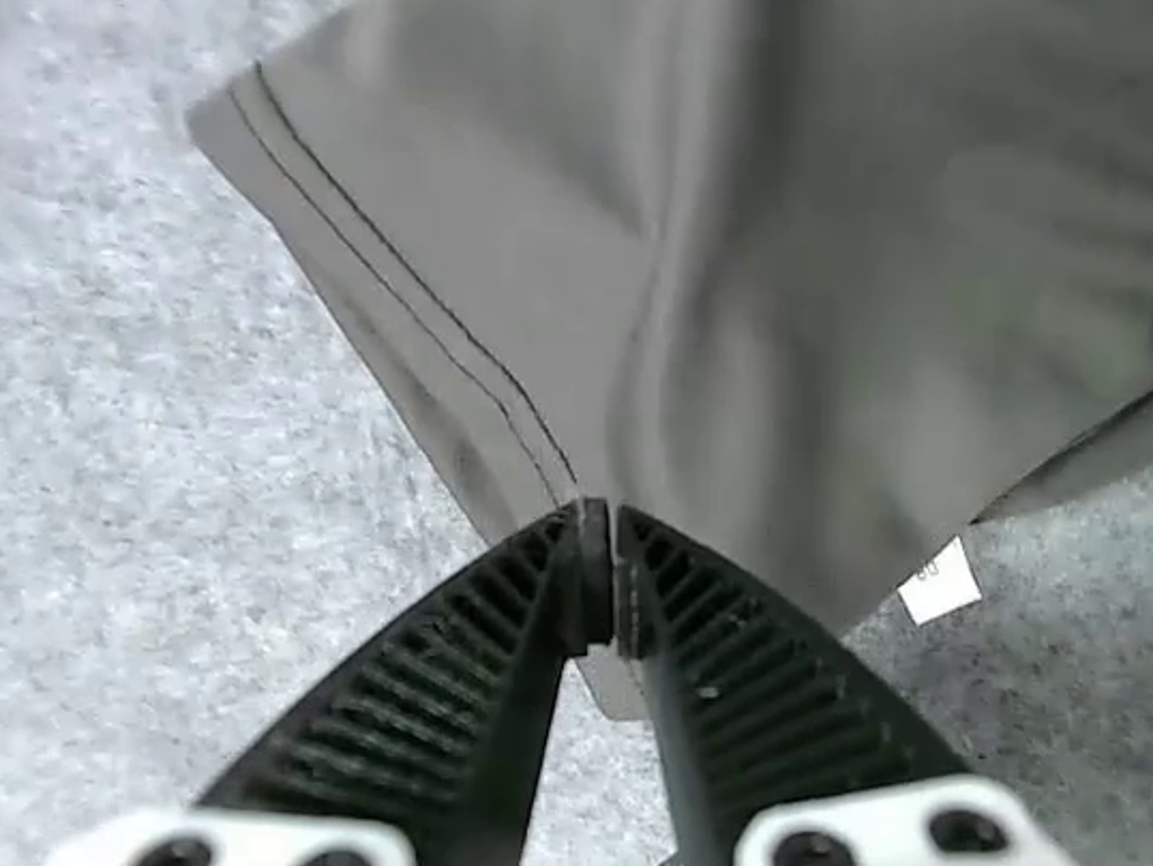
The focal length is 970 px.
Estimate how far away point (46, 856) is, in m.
0.252
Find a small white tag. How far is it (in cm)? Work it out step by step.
Pixel: (935, 581)
Edge pixels: (903, 597), (970, 568)
Apparent span = √((970 − 903)² + (597 − 568)²) = 73 px
Real span ≈ 1.6 cm
Depth = focal length × real span / apparent span = 970 × 1.6 / 73 = 21.3 cm
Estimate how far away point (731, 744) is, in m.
0.088
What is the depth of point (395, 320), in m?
0.212
